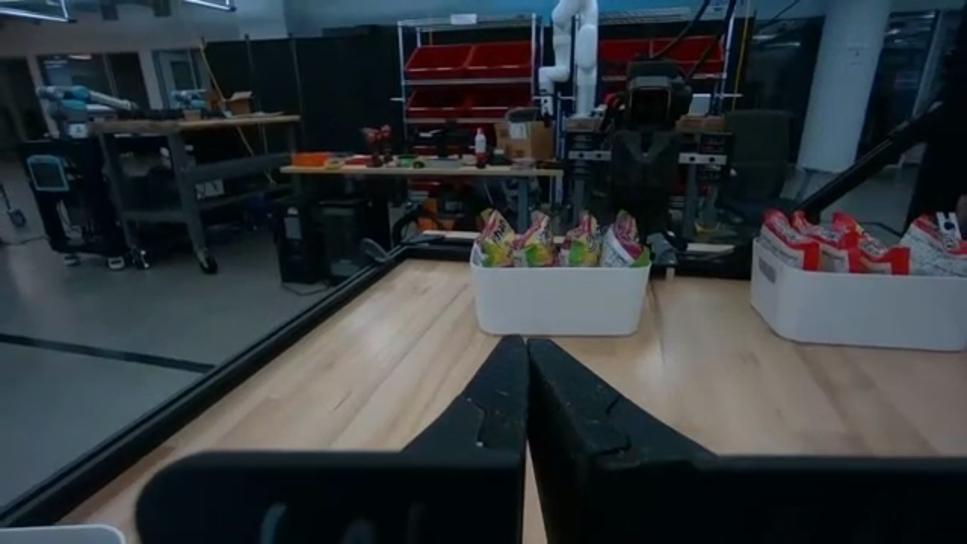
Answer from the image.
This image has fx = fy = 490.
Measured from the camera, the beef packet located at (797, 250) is 501 mm away.
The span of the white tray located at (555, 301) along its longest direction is 180 mm.
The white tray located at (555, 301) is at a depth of 527 mm.
